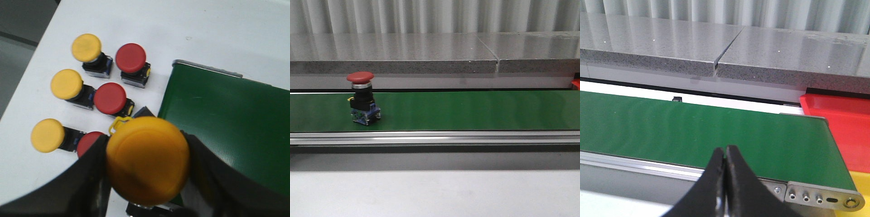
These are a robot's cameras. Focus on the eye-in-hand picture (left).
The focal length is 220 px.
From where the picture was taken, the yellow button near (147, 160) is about 10.0 cm away.
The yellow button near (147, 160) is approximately 3.8 cm in width.
